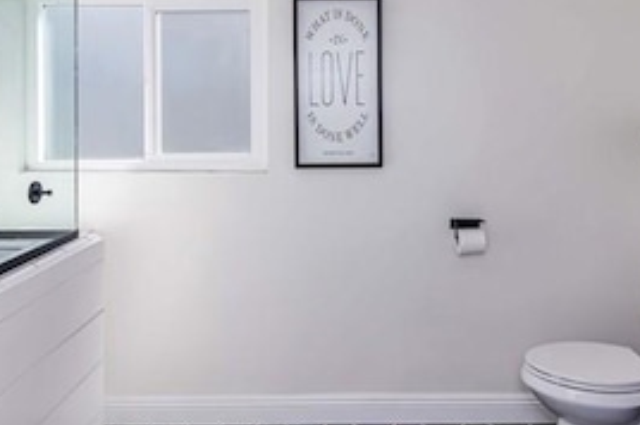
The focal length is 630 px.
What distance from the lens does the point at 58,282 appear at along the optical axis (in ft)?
5.55

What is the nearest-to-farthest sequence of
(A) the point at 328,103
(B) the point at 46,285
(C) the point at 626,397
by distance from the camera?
(B) the point at 46,285 < (C) the point at 626,397 < (A) the point at 328,103

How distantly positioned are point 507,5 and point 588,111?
0.57 m

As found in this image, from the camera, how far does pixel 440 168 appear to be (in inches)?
109

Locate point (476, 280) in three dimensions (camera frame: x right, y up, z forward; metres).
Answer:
(0.67, -0.27, 2.85)

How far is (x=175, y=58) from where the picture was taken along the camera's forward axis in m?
2.71

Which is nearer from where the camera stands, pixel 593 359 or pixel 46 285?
pixel 46 285

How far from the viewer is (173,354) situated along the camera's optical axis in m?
2.85

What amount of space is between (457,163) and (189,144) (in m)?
1.18

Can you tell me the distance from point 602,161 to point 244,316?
1693 mm

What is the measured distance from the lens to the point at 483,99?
2.73 meters

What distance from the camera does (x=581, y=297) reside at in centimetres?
288

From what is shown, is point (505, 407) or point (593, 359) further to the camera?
point (505, 407)

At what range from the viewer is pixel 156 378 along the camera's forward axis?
286cm

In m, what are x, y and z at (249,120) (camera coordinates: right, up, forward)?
(-0.32, 0.42, 2.75)

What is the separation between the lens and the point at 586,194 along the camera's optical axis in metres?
2.81

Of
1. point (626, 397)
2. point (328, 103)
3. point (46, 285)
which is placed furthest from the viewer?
point (328, 103)

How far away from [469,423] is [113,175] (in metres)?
1.89

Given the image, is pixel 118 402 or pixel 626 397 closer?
pixel 626 397

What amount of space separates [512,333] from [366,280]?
0.67 m

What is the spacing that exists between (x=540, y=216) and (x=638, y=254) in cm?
45

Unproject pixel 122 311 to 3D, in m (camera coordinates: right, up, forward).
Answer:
(-0.87, -0.41, 2.81)

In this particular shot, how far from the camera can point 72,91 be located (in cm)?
207
